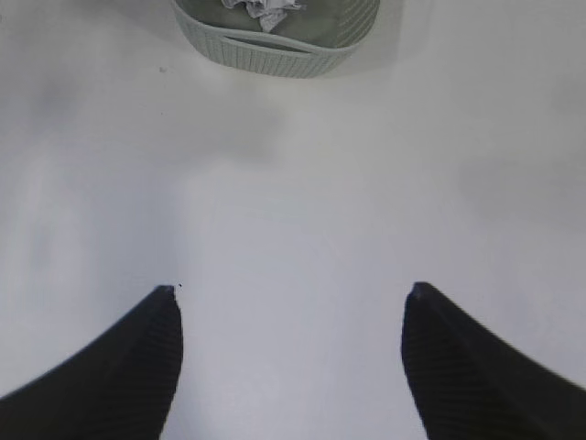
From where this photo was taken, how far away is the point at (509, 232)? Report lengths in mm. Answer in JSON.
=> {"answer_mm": 417}
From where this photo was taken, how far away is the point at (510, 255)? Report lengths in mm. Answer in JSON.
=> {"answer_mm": 415}
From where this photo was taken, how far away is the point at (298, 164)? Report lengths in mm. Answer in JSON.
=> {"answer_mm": 393}
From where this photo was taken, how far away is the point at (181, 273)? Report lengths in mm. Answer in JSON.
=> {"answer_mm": 369}
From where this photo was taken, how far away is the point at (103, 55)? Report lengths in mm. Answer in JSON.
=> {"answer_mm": 377}
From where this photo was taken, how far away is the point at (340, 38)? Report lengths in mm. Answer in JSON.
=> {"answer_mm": 398}
